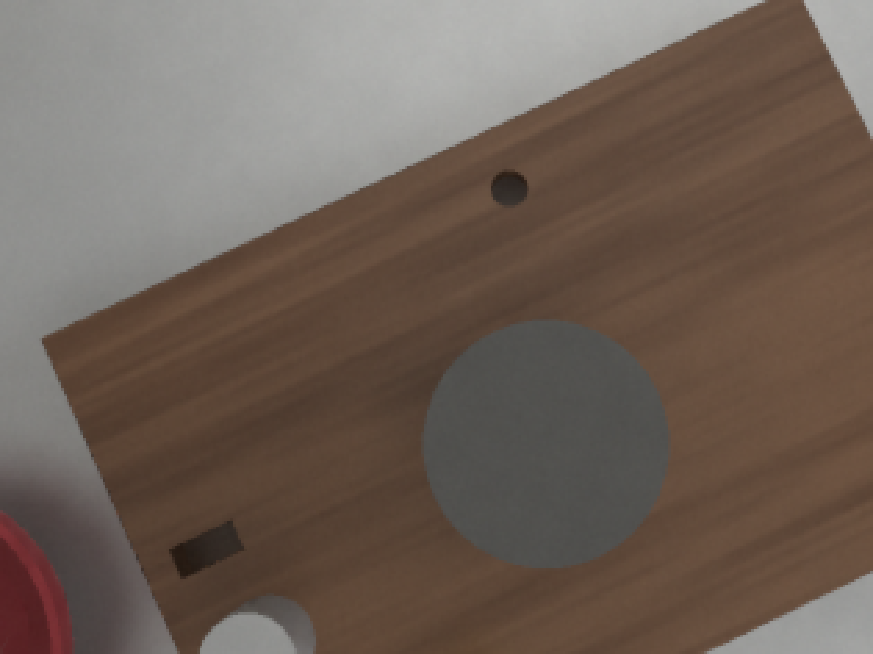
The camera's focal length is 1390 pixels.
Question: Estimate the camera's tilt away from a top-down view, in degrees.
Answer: about 4°

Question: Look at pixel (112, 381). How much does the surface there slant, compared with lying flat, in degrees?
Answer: about 0°

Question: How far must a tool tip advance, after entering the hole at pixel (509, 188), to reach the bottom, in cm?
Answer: about 1 centimeter

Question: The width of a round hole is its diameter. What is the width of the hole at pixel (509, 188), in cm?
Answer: about 1 centimeter

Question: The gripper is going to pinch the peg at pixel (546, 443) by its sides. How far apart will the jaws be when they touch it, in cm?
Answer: about 5 centimeters

